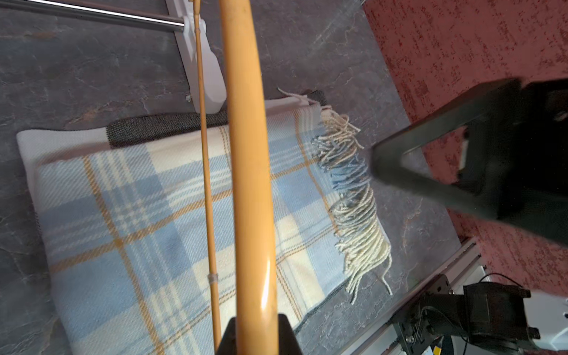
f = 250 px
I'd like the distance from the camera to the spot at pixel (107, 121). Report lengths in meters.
0.271 m.
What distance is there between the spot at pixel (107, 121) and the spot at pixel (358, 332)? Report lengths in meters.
0.442 m.
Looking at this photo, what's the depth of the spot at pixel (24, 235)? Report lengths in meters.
0.202 m.
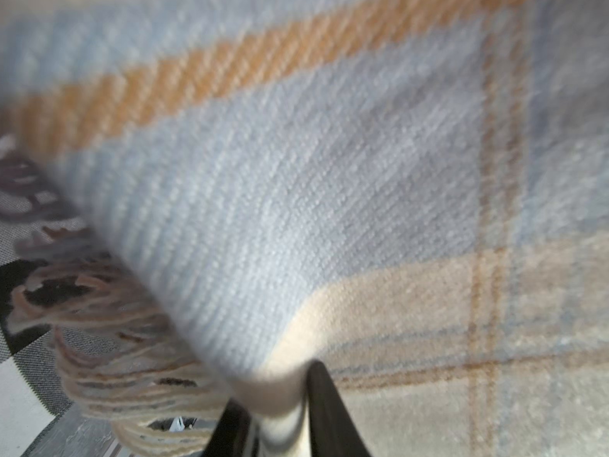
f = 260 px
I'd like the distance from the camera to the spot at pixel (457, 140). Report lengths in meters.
0.059 m.
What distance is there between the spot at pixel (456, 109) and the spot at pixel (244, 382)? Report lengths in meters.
0.107 m.
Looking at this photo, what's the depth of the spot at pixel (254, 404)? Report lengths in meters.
0.072 m.
